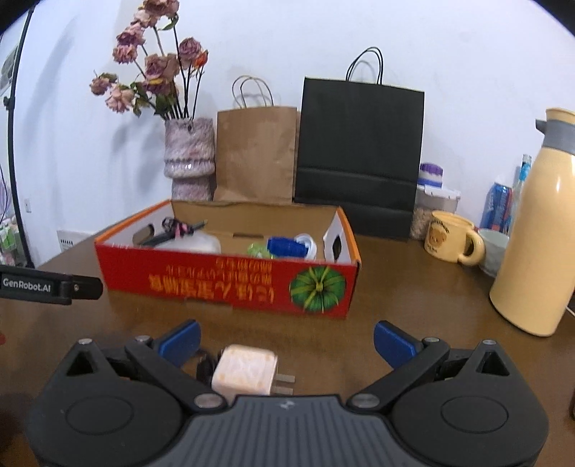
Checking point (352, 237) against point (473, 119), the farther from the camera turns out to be point (473, 119).
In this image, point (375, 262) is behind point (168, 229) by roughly 0.081 metres.
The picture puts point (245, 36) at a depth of 0.510 metres.
